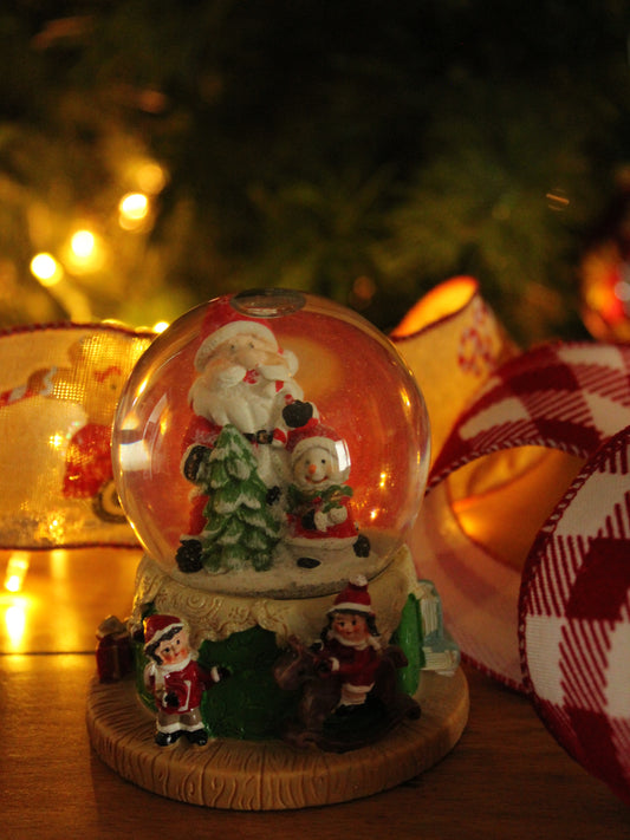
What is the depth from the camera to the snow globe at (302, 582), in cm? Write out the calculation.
Edges: (276, 288), (276, 811)
True span across the view ≈ 10.2 cm
Apparent span = 811 − 288 = 523 px
Focal length ≈ 1220 px
Depth = focal length × true span ÷ apparent span = 1220 × 10.2 ÷ 523 = 23.8 cm
